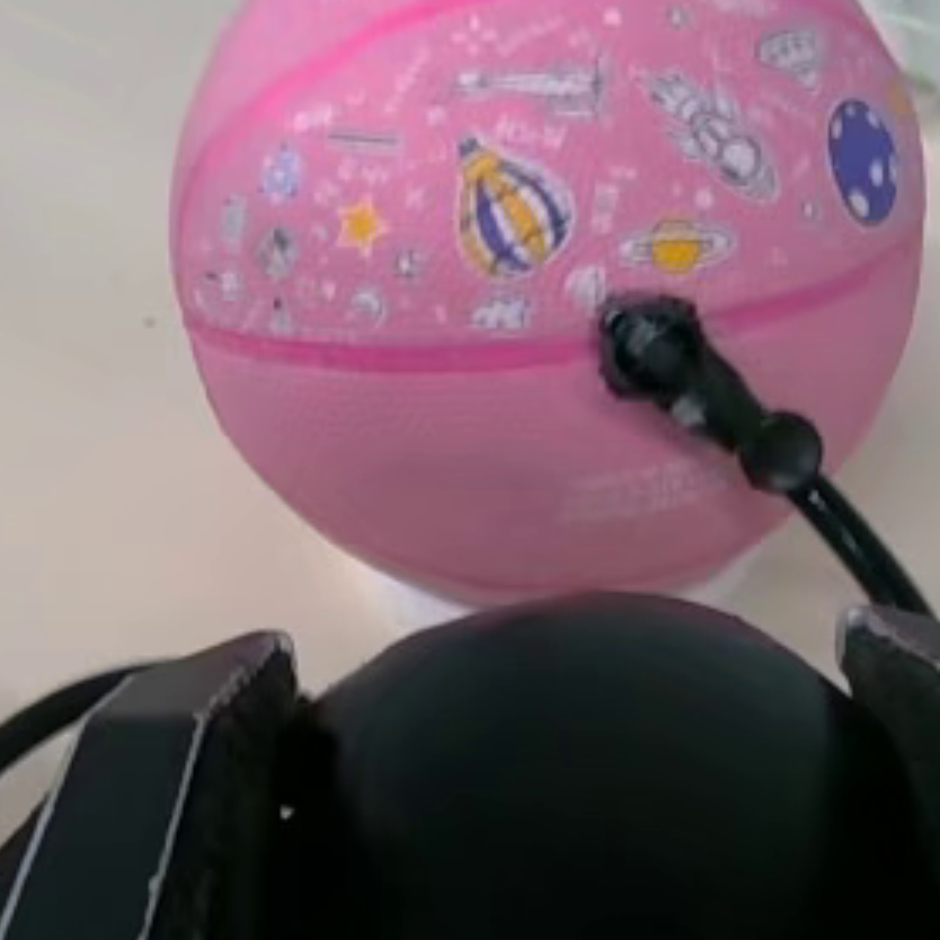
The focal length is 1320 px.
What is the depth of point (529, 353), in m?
0.256
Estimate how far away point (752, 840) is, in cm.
7.8
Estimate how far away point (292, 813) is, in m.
0.091
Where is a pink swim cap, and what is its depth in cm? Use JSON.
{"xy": [546, 82], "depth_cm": 25.2}
